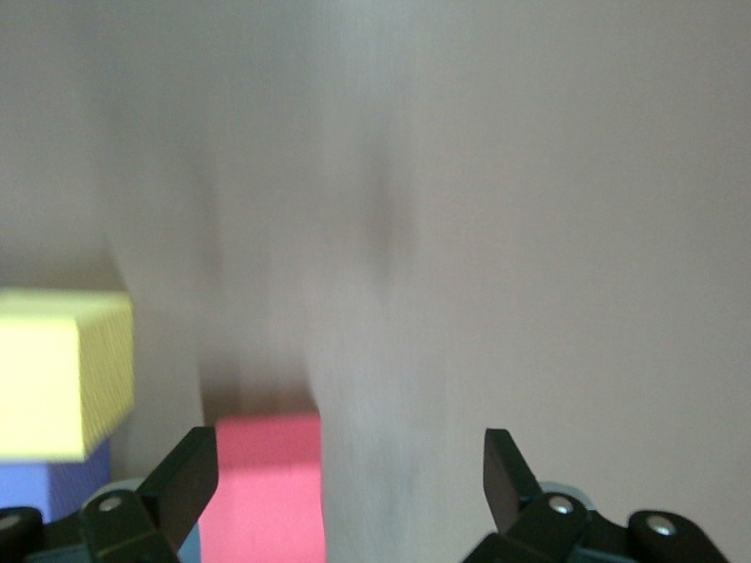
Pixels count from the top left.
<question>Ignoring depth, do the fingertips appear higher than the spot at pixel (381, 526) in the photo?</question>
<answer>Yes.</answer>
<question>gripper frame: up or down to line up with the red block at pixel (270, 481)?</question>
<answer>To aim directly at the red block at pixel (270, 481), the end effector must shift, in its own frame, down.</answer>
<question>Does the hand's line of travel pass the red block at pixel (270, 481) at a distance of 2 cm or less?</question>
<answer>no</answer>
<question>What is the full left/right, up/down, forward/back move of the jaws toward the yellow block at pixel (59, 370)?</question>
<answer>Estimate: 12.4 cm left, 2.5 cm up and 2.6 cm forward.</answer>
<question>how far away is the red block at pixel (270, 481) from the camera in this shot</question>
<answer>Depth: 20.1 cm.</answer>
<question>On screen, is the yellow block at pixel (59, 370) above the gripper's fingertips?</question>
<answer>Yes.</answer>
